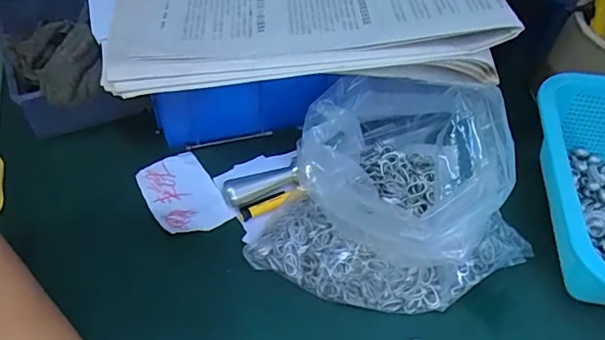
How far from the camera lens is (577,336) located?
344mm

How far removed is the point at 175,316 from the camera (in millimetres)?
347

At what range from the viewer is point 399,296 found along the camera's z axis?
34.1 cm

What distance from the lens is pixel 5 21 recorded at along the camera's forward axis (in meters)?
0.443

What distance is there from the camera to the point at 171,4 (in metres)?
0.372

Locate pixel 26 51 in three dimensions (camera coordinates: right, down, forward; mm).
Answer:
(-228, -98, 417)

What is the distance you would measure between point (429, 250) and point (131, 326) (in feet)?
0.679

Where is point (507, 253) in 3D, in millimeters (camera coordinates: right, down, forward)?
(151, 62, 371)

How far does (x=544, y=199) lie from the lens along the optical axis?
16.25 inches

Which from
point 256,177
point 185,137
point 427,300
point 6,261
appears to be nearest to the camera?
point 6,261

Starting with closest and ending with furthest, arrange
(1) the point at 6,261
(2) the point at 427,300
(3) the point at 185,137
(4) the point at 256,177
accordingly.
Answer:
1. (1) the point at 6,261
2. (2) the point at 427,300
3. (4) the point at 256,177
4. (3) the point at 185,137

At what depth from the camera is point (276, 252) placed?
360mm

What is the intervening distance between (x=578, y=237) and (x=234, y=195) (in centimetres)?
23.7

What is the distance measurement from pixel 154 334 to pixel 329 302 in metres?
0.120

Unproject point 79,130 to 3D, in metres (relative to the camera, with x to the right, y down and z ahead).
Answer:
(-0.190, -0.033, 0.429)

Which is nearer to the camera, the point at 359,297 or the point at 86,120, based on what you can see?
the point at 359,297

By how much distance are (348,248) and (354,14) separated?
6.54 inches

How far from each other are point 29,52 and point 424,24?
0.316m

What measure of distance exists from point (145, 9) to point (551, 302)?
0.360 meters

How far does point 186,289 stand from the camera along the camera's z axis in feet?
1.170

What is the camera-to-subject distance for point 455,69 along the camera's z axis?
0.357m

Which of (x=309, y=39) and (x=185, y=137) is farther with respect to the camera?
(x=185, y=137)

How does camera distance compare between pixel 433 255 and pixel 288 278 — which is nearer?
pixel 433 255
